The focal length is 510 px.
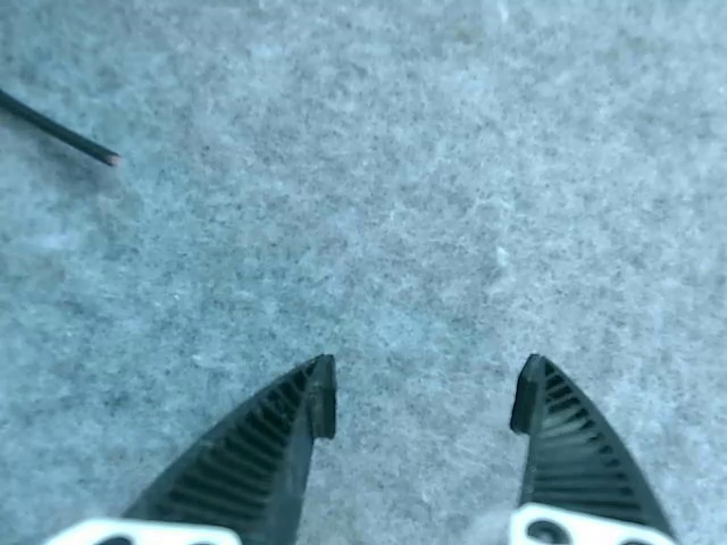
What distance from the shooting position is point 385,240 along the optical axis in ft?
0.44

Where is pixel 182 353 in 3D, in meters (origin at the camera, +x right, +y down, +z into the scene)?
(-0.048, 0.020, 0.127)

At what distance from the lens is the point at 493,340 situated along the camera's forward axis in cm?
13.6

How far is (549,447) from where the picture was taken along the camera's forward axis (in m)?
0.09

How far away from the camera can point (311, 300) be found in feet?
0.43

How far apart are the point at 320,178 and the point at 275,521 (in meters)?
0.08

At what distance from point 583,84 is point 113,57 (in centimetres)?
12.6

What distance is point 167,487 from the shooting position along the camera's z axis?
82 mm

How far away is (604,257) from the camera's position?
140 mm

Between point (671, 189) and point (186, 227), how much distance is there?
132mm

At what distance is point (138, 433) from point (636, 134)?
15.3 centimetres

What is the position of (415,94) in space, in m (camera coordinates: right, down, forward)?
(0.011, -0.048, 0.138)

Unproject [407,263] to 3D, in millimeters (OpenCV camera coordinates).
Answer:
(8, -3, 133)

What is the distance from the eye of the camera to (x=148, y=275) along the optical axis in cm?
12.7

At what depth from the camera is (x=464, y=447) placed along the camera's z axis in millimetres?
134

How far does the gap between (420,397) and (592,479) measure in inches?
2.11

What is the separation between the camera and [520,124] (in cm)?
14.0
